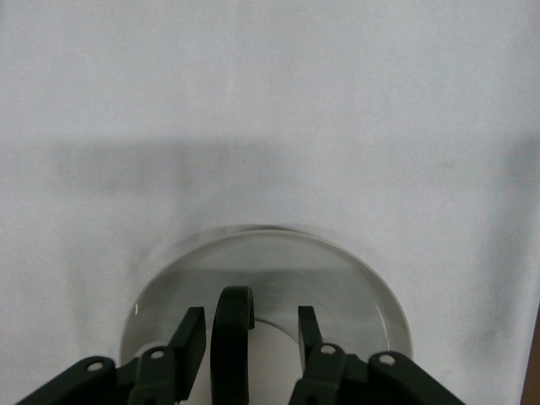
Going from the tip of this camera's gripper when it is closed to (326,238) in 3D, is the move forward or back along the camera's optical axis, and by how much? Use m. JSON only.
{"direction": "forward", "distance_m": 0.041}

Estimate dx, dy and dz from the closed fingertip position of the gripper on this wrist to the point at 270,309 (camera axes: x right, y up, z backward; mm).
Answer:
(10, -7, -44)

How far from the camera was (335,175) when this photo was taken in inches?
7.75

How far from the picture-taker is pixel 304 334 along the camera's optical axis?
130 millimetres

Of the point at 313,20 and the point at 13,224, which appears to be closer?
the point at 313,20

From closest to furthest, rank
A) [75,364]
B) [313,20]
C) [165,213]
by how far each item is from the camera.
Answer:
1. [75,364]
2. [313,20]
3. [165,213]

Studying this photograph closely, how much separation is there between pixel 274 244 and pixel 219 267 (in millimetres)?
37

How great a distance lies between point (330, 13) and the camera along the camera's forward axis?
17.9 centimetres

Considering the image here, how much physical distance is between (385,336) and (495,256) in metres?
0.087

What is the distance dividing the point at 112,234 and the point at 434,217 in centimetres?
20.1

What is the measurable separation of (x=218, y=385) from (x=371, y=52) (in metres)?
0.185

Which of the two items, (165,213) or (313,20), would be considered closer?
(313,20)

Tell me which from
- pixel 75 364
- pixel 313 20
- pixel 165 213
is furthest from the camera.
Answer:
pixel 165 213

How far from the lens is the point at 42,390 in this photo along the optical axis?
9.6 centimetres

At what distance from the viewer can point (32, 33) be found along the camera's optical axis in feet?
0.596

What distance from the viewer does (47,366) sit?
224 millimetres

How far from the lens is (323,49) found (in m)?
0.183

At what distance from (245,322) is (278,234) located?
65 millimetres

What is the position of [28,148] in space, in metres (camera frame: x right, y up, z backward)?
(-0.147, 0.033, -0.194)

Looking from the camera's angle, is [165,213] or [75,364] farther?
[165,213]

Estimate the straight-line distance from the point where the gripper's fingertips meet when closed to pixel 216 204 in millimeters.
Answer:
74

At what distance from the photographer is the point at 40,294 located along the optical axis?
0.701 ft

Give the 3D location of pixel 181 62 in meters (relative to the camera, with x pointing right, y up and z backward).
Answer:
(-0.051, 0.081, -0.184)

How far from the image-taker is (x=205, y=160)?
0.195m

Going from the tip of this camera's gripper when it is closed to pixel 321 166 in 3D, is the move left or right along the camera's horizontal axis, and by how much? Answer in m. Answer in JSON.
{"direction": "right", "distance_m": 0.041}

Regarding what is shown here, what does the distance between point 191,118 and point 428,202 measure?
5.96 inches

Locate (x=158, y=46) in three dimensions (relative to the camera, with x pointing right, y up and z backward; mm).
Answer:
(-64, 89, -183)
